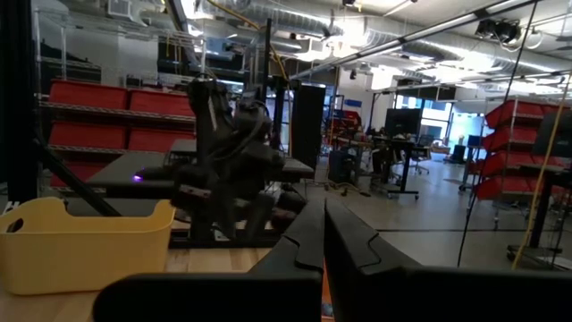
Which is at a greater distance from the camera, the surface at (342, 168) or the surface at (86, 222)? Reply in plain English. The surface at (342, 168) is more distant.
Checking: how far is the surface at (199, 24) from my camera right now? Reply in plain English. Roughly 4.89 m from the viewpoint.
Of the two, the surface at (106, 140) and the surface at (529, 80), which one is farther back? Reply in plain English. The more distant is the surface at (529, 80).
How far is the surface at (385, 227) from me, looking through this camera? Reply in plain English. 3.29 m, roughly.
